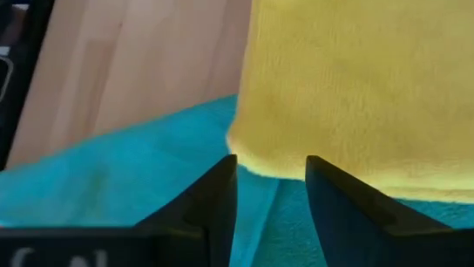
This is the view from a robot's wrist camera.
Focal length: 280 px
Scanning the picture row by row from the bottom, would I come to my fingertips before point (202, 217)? no
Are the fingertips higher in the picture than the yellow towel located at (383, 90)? no
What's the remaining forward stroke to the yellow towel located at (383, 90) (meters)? 0.060 m
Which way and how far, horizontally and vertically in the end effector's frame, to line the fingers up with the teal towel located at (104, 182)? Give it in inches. left by 4.7 in; down by 2.3 in
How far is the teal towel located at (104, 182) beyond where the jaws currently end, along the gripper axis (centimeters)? 8.6 cm
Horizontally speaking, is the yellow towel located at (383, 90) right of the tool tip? yes
